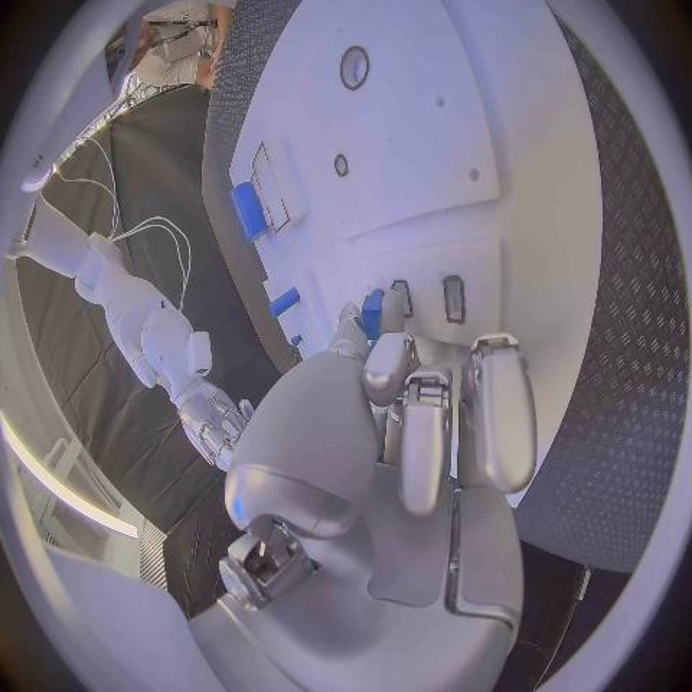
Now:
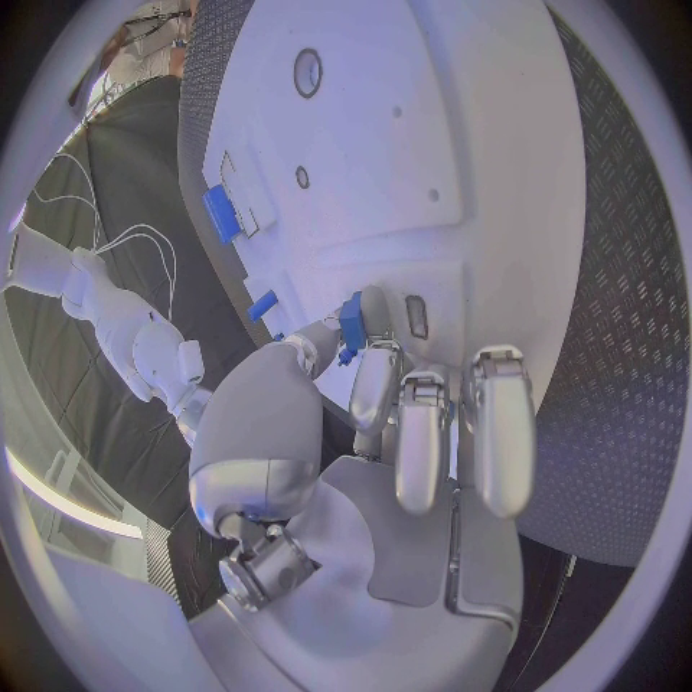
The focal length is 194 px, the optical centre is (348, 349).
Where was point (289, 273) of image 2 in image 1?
[314, 268]
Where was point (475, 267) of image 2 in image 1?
[511, 245]
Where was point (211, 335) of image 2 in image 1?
[222, 342]
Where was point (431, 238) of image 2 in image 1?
[469, 219]
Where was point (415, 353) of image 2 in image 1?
[449, 342]
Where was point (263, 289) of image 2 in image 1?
[284, 287]
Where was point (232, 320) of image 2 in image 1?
[245, 330]
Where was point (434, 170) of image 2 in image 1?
[474, 152]
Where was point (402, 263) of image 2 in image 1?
[440, 245]
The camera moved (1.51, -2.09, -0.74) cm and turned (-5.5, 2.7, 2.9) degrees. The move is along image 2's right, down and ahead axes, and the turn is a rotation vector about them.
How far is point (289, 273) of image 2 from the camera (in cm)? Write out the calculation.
In image 1: (314, 268)
Lens distortion: too large to triangulate
Estimated depth ≈ 20.3 cm
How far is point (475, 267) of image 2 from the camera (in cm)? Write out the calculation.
In image 1: (511, 245)
Lens distortion: too large to triangulate
Estimated depth ≈ 7.8 cm
